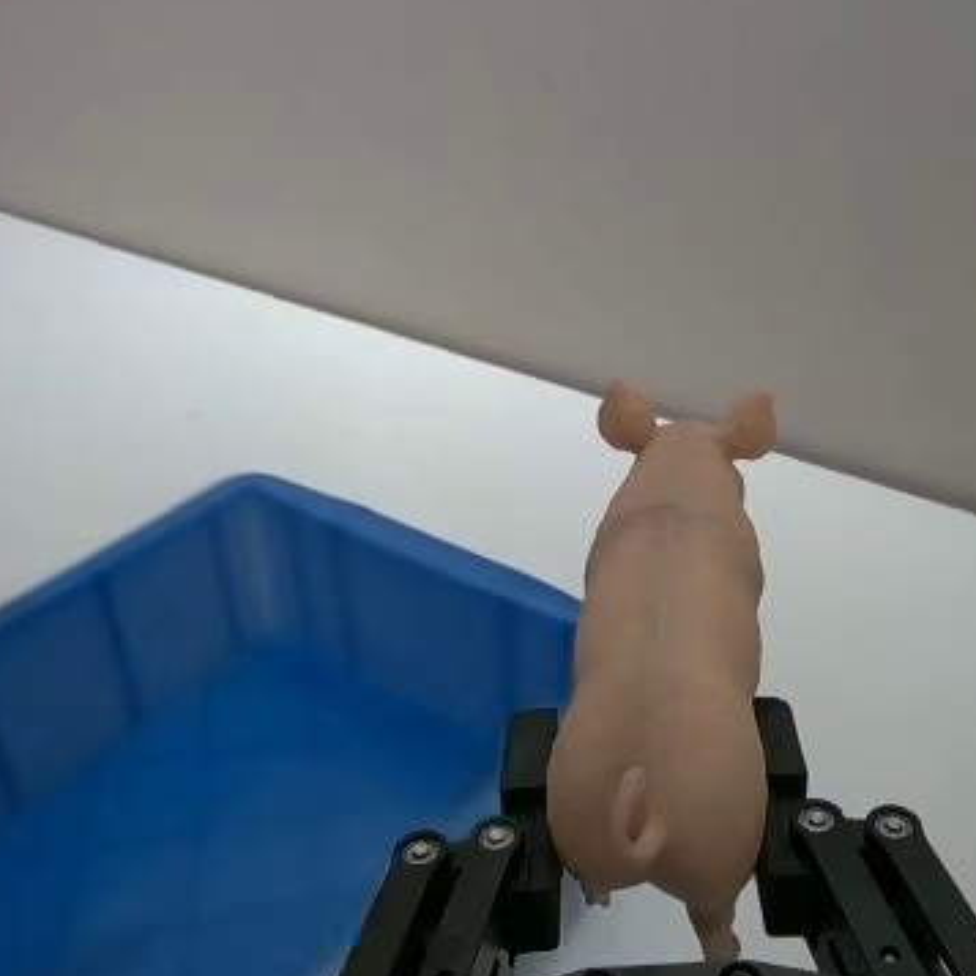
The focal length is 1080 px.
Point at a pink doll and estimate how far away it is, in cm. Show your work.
Position in the image: (676, 630)
Edge pixels: (575, 666), (758, 680)
Size in pixels = sqrt((758 - 575)**2 + (680 - 666)**2) = 184 px
Physical size ~ 2.6 cm
Depth = focal length * physical size / size in pixels = 1080 * 2.6 / 184 = 15.3 cm
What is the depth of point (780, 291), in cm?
53.8
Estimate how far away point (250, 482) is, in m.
0.395
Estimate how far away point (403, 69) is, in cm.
59.0
